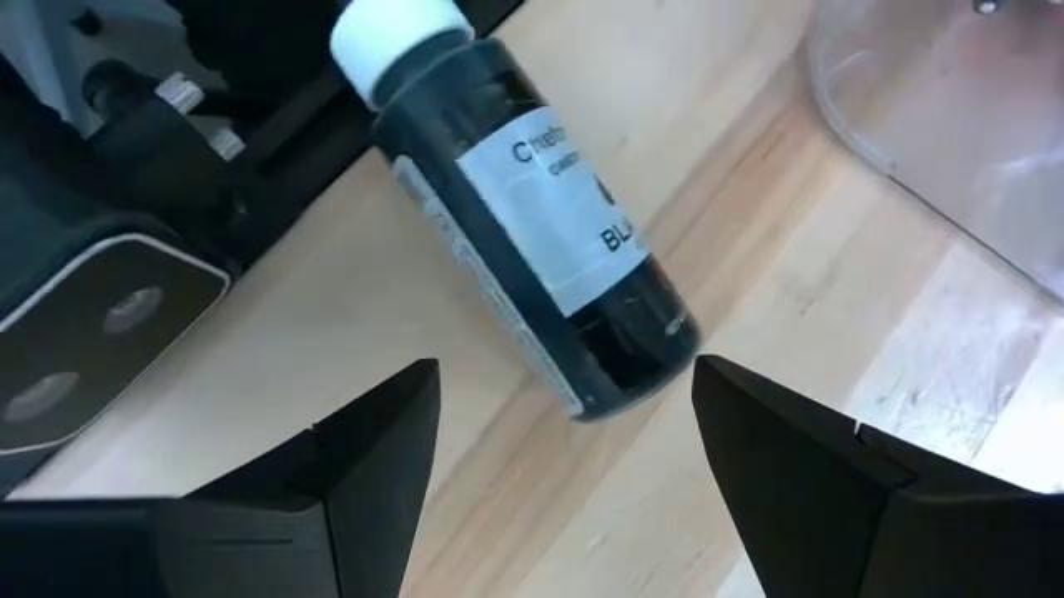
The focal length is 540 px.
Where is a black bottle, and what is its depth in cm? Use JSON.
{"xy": [532, 233], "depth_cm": 10.3}
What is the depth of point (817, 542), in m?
0.070
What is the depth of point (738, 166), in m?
0.152
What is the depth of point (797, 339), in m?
0.152
